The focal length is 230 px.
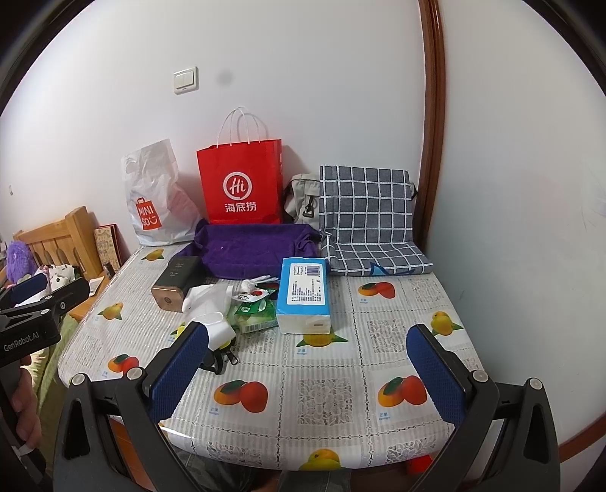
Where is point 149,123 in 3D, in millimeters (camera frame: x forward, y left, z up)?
(585, 563, 478)

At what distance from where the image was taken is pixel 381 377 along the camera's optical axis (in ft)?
1.045

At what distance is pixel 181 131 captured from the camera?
0.620m

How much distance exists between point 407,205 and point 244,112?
0.568m

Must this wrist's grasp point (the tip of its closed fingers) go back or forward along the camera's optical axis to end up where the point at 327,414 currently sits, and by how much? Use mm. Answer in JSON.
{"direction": "forward", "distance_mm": 144}

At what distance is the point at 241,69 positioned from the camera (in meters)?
0.528

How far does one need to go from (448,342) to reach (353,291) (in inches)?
8.95

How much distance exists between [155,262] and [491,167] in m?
0.942

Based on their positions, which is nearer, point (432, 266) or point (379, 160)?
point (432, 266)

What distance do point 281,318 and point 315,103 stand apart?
24.41 inches

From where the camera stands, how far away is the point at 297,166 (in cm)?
71.4

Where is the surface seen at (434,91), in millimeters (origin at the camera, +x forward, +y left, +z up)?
(524, -408, 532)

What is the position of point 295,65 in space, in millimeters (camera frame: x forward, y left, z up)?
(530, 36, 583)

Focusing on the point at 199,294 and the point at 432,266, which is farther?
the point at 432,266

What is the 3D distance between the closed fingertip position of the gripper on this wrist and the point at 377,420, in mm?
252

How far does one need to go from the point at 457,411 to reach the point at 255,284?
435 mm

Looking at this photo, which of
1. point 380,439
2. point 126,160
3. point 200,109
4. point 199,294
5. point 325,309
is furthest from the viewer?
point 200,109

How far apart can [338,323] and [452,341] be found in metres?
0.228

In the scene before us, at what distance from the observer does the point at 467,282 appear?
0.548 m

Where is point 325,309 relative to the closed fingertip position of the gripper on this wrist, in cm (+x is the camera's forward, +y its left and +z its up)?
(24.8, -2.8, -4.8)

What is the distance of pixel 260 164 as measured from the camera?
0.590 meters

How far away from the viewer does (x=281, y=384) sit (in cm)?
31.5

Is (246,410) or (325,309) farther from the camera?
(325,309)

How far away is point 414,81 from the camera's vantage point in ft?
1.779

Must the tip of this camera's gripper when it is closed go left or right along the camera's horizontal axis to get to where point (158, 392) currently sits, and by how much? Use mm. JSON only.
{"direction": "left", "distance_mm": 53}

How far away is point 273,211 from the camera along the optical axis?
665mm

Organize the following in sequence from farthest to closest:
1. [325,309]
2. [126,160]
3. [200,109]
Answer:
[200,109] → [126,160] → [325,309]
